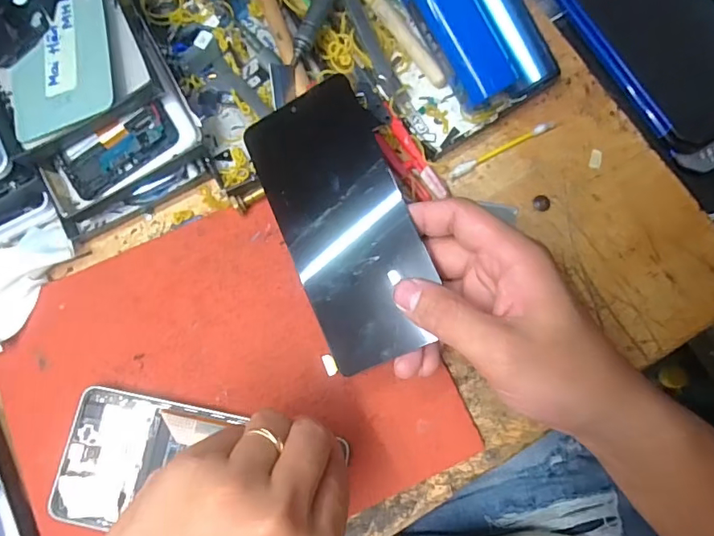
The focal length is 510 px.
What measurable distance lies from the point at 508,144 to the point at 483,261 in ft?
0.373

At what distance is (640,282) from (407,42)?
0.213 meters

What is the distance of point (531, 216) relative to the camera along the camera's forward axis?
324 millimetres

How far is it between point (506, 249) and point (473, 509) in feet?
0.912

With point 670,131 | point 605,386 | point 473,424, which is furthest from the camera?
point 670,131

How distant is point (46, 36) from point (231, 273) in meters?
0.179

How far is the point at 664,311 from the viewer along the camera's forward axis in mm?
307

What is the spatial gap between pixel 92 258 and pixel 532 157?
0.293 m

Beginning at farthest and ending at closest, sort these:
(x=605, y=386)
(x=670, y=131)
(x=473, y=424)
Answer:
1. (x=670, y=131)
2. (x=473, y=424)
3. (x=605, y=386)

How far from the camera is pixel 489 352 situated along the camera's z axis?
0.755 feet

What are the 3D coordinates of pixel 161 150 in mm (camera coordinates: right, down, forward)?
(-119, -71, 309)

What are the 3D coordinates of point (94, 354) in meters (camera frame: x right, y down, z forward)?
(-0.160, 0.053, 0.310)

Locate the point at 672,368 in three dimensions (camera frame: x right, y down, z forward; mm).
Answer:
(424, 134, 684)

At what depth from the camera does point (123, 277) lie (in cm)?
32.3

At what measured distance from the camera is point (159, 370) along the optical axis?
309mm

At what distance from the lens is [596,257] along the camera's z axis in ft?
1.040

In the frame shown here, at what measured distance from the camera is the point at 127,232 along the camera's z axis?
332mm

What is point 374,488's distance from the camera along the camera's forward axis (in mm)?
291

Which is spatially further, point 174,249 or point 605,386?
point 174,249

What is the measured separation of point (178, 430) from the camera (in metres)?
0.291

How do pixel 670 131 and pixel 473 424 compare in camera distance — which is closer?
pixel 473 424

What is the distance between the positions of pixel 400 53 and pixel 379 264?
15.8 cm

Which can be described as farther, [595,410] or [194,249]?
[194,249]
